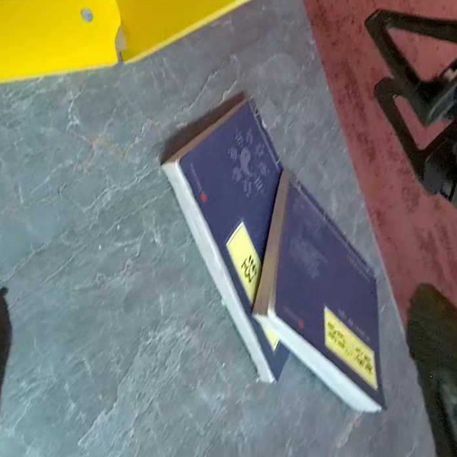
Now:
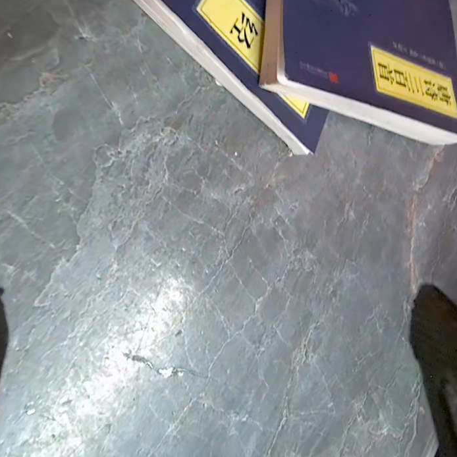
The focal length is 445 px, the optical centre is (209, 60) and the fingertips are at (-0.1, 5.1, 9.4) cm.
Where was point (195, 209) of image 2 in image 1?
[190, 403]
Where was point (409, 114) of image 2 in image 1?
[345, 372]
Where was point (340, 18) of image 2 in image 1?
[309, 278]
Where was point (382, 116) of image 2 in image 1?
[325, 369]
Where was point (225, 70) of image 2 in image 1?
[234, 294]
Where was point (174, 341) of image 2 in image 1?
out of view
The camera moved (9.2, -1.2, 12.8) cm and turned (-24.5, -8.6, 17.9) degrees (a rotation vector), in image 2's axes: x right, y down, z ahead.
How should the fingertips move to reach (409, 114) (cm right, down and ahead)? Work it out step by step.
Same point in image 1: (345, 372)
Lens distortion: small, but non-square pixels can throw off triangulation
Depth ≈ 29.3 cm
Right of the camera ≈ 13.2 cm
Down from the camera ≈ 3.3 cm
From the fingertips = (right, down, depth) - fingertips = (13.2, 3.3, 29.3) - (-0.1, 5.1, 9.4) = (13.3, -1.8, 19.9) cm
Would the fingertips close on that exact spot? no
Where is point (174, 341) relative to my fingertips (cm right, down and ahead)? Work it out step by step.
Same point in image 1: out of view, so can't triangulate
Depth ≈ 22.2 cm
Right of the camera ≈ -1.8 cm
Down from the camera ≈ 13.1 cm
From the fingertips = (right, down, depth) - fingertips = (-1.8, 13.1, 22.2) - (-0.1, 5.1, 9.4) = (-1.7, 8.0, 12.8) cm
Would the fingertips close on that exact spot? no
